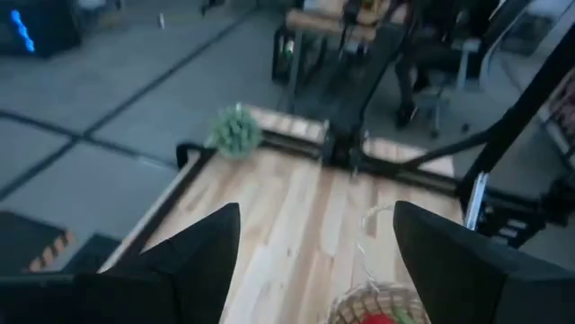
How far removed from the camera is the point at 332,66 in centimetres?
321.6

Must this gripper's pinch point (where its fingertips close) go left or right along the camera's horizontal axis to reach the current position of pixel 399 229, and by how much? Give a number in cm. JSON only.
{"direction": "right", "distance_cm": 2.8}

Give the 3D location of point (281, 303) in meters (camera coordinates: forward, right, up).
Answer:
(0.569, -0.017, -0.272)

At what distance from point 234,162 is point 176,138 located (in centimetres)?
155.7

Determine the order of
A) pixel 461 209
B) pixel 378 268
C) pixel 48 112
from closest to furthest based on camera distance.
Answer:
pixel 378 268, pixel 461 209, pixel 48 112

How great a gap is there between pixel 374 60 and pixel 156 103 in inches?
89.87

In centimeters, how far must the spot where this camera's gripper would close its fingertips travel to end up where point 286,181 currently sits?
70.6

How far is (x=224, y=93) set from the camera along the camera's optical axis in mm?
2760

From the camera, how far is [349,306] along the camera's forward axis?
481 millimetres

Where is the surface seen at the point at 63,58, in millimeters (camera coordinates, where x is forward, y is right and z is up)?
(2911, -2294, 1070)

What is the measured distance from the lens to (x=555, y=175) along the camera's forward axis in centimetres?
228.6

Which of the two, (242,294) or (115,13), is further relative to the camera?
(115,13)

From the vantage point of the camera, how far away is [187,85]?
9.177ft

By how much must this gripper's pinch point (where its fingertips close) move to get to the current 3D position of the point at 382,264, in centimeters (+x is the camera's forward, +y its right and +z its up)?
(54.6, 19.8, -20.5)

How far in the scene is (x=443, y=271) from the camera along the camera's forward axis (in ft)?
0.252

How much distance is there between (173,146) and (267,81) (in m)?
1.271

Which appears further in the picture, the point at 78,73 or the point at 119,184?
the point at 78,73

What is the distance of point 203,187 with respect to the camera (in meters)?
0.765

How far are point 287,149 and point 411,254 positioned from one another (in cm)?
81.4

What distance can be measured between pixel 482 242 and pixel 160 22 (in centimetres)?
463.5

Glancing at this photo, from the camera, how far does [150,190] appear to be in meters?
1.826

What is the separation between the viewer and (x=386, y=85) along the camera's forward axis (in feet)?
10.425

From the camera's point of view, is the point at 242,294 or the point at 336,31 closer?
the point at 242,294

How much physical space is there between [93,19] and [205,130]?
268.8 centimetres

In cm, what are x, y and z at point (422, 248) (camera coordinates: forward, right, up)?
(8.6, 3.9, -2.5)

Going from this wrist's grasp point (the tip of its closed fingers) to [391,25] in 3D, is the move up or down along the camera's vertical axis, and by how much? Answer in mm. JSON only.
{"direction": "up", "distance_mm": 355}

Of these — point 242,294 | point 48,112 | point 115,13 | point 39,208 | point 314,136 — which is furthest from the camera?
point 115,13
